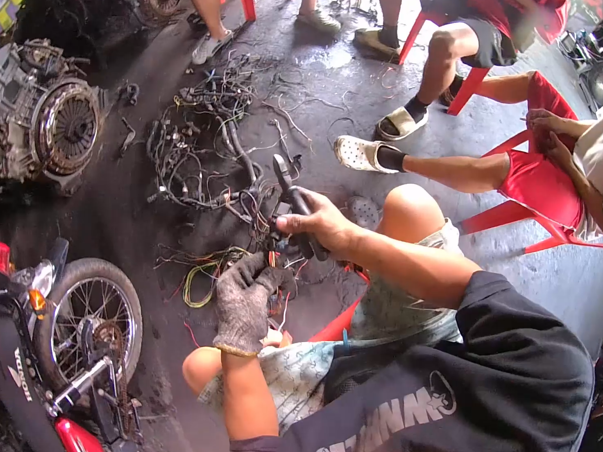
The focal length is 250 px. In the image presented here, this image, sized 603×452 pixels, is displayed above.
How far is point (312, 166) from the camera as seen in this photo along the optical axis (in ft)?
3.156

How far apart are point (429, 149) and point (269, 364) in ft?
3.311

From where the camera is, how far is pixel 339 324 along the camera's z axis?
20.55 inches

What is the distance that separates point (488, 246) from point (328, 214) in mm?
971

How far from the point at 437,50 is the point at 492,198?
71.3 centimetres

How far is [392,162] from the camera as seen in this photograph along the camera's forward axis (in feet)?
2.707

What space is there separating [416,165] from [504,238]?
0.606 m

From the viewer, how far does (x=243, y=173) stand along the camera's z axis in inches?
37.31

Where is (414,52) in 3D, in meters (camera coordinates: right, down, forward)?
(0.600, -0.930, 1.008)

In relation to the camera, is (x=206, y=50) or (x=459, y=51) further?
(x=206, y=50)

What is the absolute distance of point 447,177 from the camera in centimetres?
69.6

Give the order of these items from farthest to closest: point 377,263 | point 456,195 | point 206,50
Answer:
point 206,50, point 456,195, point 377,263

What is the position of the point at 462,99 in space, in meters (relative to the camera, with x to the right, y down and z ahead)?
(0.695, -0.549, 0.827)

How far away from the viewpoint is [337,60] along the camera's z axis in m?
1.044

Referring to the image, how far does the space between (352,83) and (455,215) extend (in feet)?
2.442

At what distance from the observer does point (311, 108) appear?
99.9cm

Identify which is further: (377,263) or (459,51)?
(459,51)

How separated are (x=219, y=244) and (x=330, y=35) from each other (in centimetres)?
122.7

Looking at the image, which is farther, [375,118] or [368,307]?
[375,118]

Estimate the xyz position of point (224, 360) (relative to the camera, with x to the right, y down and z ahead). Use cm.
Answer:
(-10.5, 18.2, 29.5)

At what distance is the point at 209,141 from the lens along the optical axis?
975 mm

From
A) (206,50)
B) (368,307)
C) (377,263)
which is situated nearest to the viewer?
(377,263)

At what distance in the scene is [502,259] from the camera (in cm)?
87.0
